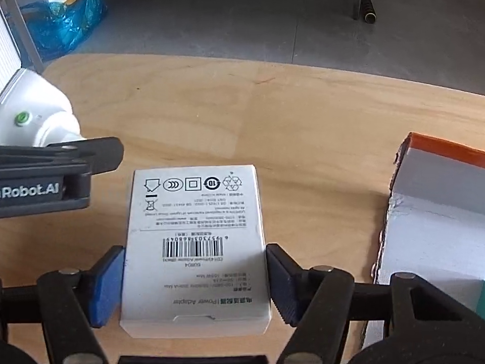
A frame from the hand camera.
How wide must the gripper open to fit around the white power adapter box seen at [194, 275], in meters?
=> The white power adapter box seen at [194, 275] is roughly 0.048 meters across.
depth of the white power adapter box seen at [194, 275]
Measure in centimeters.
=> From the lens, the white power adapter box seen at [194, 275] is about 12.2 centimeters away.
